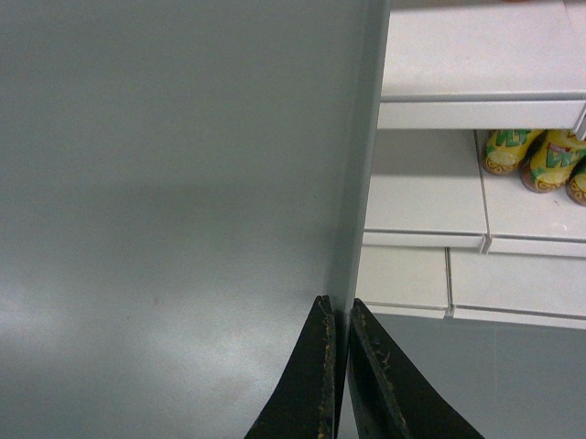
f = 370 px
<question>Please tell me the depth of the spot at (489, 92) as seen from the camera. Tell me briefly.</question>
<answer>It's roughly 0.349m from the lens.</answer>
<question>Let me know whether the spot at (226, 199) is farther from the camera than 0.08m. (Y/N)</question>
<answer>Y.</answer>
<question>Compute the depth of the spot at (157, 184) in camera coordinates. Tell me briefly.</question>
<answer>Roughly 0.129m.</answer>
<question>Range to the spot at (164, 251)? Tell me briefly.</question>
<answer>Roughly 0.121m.</answer>
<question>How much larger is the depth of the spot at (472, 178) than that of the spot at (431, 93)? Tell me briefly.</question>
<answer>Approximately 0.303m.</answer>
<question>Tell me the distance from the viewpoint to the spot at (156, 104). Tell me briefly.</question>
<answer>About 0.140m from the camera.</answer>
